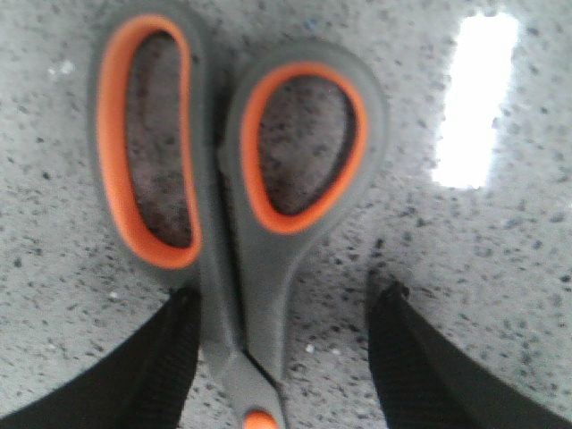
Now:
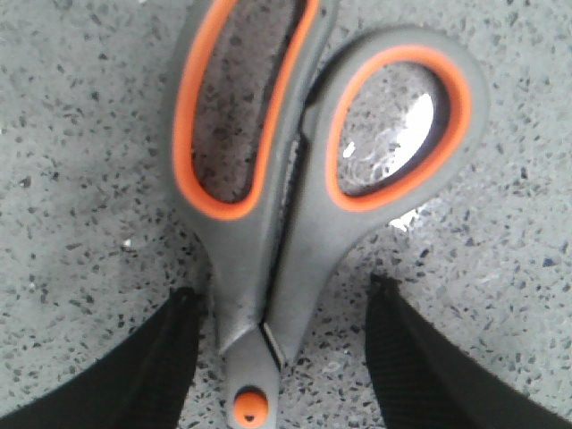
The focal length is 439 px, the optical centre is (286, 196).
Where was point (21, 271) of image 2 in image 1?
[40, 335]
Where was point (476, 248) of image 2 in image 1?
[428, 226]
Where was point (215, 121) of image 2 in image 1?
[149, 170]
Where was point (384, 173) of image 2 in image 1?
[317, 178]
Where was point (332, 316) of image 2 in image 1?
[311, 321]
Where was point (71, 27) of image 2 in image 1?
[7, 122]
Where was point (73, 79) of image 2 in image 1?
[24, 167]
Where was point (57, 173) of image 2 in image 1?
[39, 249]
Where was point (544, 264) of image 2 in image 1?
[507, 227]
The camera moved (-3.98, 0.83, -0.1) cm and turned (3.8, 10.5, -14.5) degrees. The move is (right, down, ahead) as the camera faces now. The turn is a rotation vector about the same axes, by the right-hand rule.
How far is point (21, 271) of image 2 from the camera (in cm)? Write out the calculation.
In image 1: (40, 335)
Lens distortion: small
Without the rotation = (40, 335) rotated by (-3.8, -10.5, 14.5) degrees = (-123, 301)
Parallax in x = -123 - 21 = -144 px
Pixels from centre = -123 - 286 = -409 px
Depth = (focal length * move right - pixels from centre * move ahead) / parallax = (439 * (-3.98) - (-409) * (-0.1)) / (-144) = (-1747.22 - 40.9) / (-144) = -1788.12 / (-144) = 12.4 cm
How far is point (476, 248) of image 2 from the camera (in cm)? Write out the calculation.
In image 1: (428, 226)
Lens distortion: small
Without the rotation = (428, 226) rotated by (-3.8, -10.5, 14.5) degrees = (330, 277)
Parallax in x = 330 - 476 = -146 px
Pixels from centre = 330 - 286 = 44 px
Depth = (focal length * move right - pixels from centre * move ahead) / parallax = (439 * (-3.98) - 44 * (-0.1)) / (-146) = (-1747.22 - (-4.4)) / (-146) = -1742.82 / (-146) = 11.9 cm
